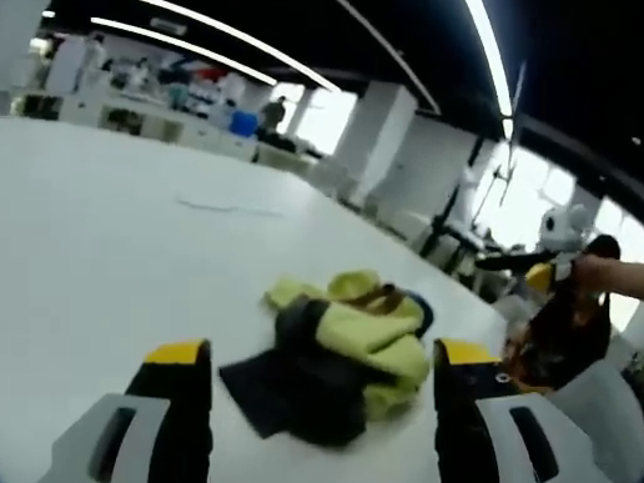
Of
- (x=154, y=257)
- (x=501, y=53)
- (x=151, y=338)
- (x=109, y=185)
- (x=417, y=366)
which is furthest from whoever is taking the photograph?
(x=501, y=53)

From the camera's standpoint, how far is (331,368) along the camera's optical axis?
0.20m

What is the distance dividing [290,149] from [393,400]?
2.92 m

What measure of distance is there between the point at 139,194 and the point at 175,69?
630.7 centimetres

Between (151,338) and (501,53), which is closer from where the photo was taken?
(151,338)

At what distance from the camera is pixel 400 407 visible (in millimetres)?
232

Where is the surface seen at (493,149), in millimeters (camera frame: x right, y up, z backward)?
(3132, 1641, -3882)

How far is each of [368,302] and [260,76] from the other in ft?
22.76

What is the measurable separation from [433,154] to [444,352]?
5.15 m

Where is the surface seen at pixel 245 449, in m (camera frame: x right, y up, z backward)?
(-0.053, -0.147, -0.137)

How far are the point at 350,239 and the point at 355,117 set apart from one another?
171.69 inches

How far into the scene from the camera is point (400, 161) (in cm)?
484.3

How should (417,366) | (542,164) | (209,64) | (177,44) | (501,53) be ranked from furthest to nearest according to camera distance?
(209,64) → (177,44) → (542,164) → (501,53) → (417,366)

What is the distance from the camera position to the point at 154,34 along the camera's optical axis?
348.1 centimetres

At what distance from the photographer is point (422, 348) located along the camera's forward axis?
0.797 feet

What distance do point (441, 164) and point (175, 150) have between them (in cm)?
466.4

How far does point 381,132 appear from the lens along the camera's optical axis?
13.489ft

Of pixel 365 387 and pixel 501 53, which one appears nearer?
pixel 365 387

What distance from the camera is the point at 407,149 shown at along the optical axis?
478.2 centimetres

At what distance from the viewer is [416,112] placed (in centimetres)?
462.4

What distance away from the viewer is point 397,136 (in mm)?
4407

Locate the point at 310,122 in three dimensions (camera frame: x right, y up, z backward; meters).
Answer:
(-0.265, 2.662, -5.559)

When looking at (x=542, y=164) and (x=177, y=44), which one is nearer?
(x=542, y=164)
